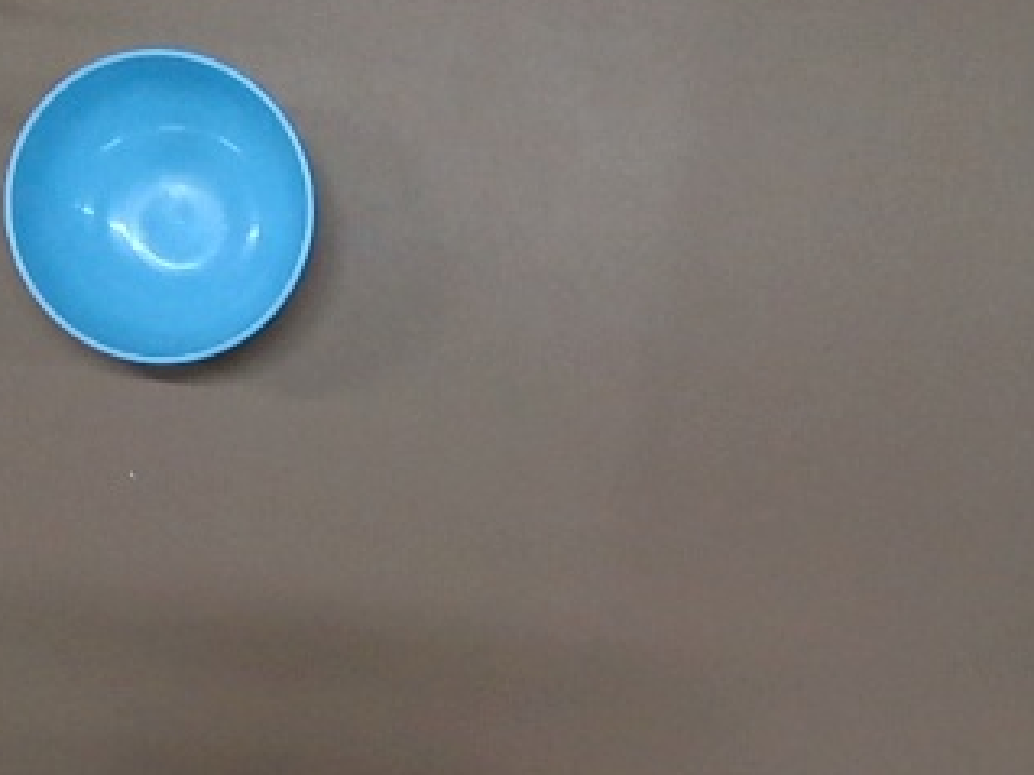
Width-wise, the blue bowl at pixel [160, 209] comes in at 13.5 centimetres.
